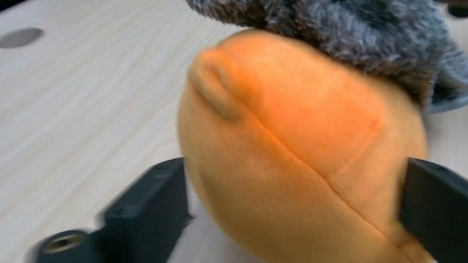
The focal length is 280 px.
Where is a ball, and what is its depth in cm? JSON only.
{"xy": [299, 168], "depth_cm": 9.2}
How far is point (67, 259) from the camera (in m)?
0.053
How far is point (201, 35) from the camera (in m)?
0.326
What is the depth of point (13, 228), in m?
0.176
